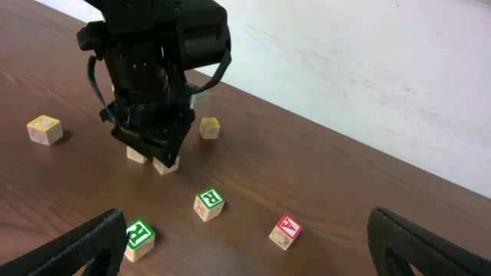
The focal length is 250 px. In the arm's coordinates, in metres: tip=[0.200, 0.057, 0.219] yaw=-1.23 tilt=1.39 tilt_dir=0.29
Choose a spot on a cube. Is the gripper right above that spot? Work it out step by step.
Cube: at (44, 129)
Where the gripper would land: below the picture
Error right in the picture ~ -0.250 m
Error up in the picture ~ 0.239 m
Picture right, in the arm's axes = (cos(yaw), sin(yaw)) = (cos(-1.23), sin(-1.23)) = (0.334, -0.942)
Picture up, in the arm's axes = (-sin(yaw), cos(yaw)) = (0.942, 0.334)
Move = error right * picture right + error up * picture up = -0.250 * (0.334, -0.942) + 0.239 * (0.942, 0.334) = (0.142, 0.315) m
Goal = tip + move = (0.200, 0.057) + (0.142, 0.315) = (0.342, 0.372) m
Length of the move = sqrt(0.142**2 + 0.315**2) = 0.346 m
Lined up (within 0.02 m)? 0.346 >= 0.02, so no
